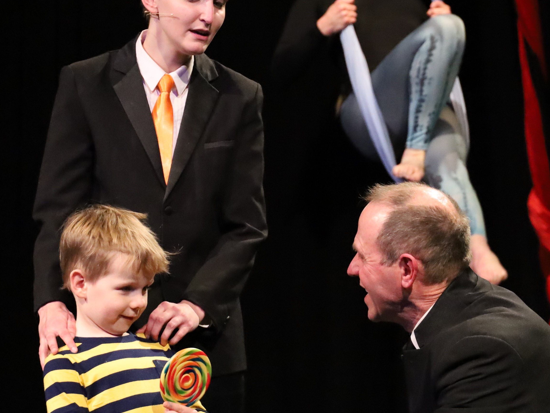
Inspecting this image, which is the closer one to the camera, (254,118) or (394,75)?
(254,118)

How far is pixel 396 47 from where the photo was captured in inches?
268

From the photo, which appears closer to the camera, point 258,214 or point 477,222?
point 258,214

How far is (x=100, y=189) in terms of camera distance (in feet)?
14.6

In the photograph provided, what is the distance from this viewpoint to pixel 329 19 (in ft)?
22.1

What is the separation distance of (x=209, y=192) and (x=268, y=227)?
3.43m

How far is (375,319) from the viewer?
4.32 m

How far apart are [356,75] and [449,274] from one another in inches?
96.9

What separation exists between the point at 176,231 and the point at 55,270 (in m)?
0.28

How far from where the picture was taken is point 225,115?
14.7 ft

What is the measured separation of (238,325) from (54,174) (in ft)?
1.73

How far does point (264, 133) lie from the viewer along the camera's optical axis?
24.0 feet

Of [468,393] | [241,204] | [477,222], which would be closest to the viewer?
[468,393]

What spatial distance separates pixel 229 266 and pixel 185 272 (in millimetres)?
101

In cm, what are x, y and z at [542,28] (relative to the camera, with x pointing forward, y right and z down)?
(759, 98, -65)

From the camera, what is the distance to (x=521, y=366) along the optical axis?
147 inches

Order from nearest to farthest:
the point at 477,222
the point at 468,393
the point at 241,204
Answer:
the point at 468,393 < the point at 241,204 < the point at 477,222

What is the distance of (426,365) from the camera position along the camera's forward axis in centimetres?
397

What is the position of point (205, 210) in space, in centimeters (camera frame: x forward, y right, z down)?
(441, -15, 1)

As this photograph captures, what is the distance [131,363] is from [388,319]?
718 millimetres

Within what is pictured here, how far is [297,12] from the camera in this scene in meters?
7.11

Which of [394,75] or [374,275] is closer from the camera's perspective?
[374,275]

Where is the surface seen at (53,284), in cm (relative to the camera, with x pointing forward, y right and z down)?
(422, -45, 16)
